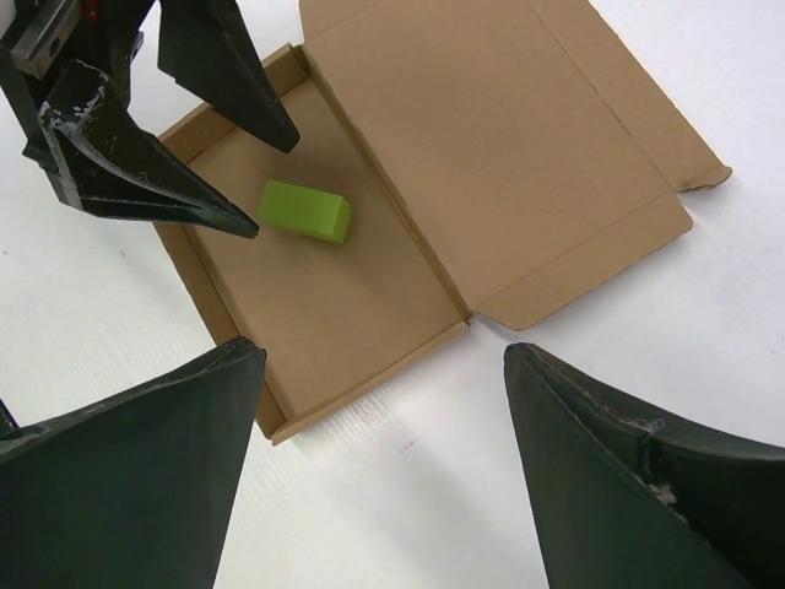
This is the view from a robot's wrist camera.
The box at <508, 158> lies at a distance from the small green block at <314, 214> of about 11.5 centimeters.
To grasp the small green block at <314, 214>, the gripper must open about 2.8 centimeters.
Lengthwise, the small green block at <314, 214> comes in at around 5.5 centimeters.
